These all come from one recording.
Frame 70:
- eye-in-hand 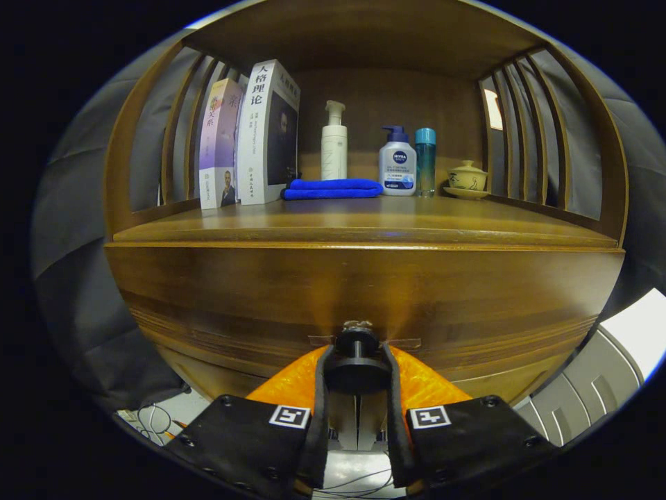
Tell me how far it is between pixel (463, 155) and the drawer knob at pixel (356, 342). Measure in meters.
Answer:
0.472m
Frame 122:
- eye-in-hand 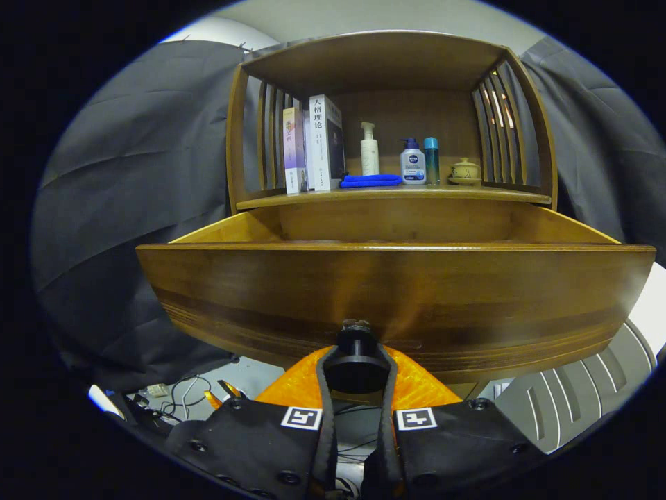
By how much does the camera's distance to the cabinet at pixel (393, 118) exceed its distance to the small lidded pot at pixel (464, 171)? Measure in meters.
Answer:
0.084m
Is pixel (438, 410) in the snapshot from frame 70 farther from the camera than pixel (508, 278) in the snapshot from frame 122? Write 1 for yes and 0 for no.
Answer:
0
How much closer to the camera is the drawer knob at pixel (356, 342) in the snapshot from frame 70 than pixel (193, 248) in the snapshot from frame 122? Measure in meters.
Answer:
0.031m
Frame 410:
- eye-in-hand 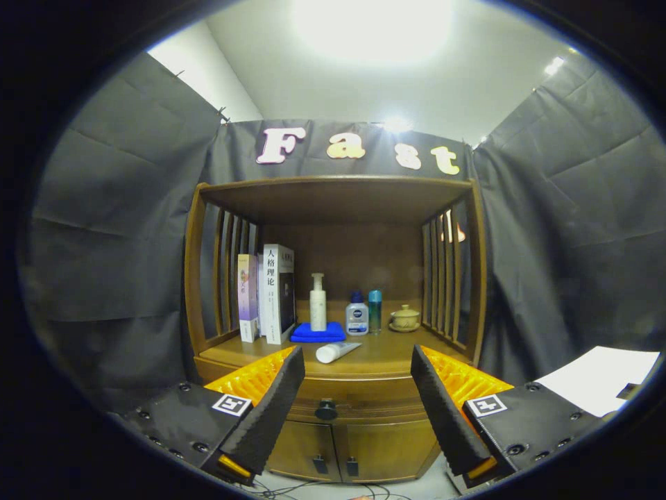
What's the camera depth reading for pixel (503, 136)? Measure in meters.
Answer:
1.050m
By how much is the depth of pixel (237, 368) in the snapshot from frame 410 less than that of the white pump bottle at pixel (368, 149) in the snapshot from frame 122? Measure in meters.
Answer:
0.165m
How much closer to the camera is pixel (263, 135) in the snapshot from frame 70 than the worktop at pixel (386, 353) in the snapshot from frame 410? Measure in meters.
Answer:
0.174m
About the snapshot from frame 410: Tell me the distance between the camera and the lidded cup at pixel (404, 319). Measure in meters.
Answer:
0.568m
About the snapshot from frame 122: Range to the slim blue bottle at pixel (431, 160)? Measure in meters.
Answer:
0.474m
